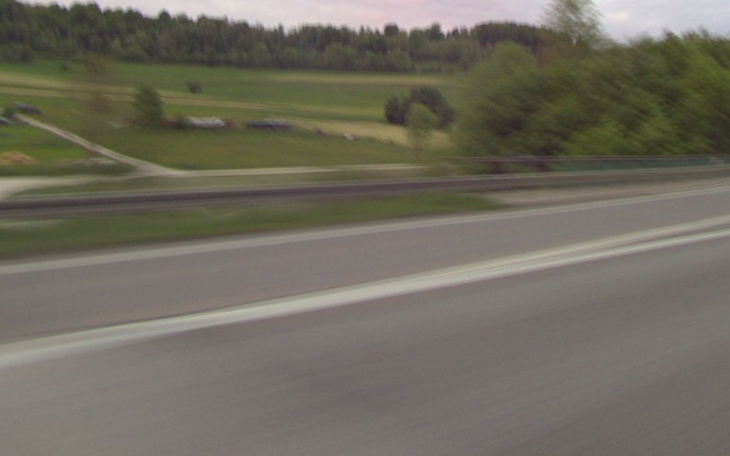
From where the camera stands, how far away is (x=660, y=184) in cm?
2705

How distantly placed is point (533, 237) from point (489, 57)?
55.7m

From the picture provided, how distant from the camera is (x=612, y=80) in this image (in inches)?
1939

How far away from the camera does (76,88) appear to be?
74643 millimetres

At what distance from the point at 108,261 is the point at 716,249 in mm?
8757

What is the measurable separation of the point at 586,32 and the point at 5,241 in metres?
57.6

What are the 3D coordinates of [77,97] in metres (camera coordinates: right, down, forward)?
(-29.91, -12.96, 71.35)

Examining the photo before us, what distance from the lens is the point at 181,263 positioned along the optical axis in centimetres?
894

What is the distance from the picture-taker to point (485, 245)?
10.9 m

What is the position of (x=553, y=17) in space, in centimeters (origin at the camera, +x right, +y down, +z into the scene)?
(1706, -1828, 6294)

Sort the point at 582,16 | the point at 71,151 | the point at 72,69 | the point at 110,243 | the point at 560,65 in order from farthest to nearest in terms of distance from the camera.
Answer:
the point at 72,69, the point at 582,16, the point at 560,65, the point at 71,151, the point at 110,243

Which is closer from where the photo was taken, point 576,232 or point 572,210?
point 576,232

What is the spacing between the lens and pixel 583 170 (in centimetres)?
2200

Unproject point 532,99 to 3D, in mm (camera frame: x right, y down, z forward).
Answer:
(11787, -8718, 49603)

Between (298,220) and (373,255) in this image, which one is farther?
(298,220)

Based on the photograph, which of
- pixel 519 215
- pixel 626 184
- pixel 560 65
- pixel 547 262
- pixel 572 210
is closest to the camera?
pixel 547 262

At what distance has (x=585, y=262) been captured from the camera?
30.8 feet

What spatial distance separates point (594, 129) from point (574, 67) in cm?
953

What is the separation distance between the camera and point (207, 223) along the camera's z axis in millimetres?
12113

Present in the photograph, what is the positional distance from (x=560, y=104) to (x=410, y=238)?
3945 centimetres

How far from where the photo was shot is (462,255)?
987 cm

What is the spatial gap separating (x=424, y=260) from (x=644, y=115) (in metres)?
41.3

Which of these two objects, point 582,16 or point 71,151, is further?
point 582,16
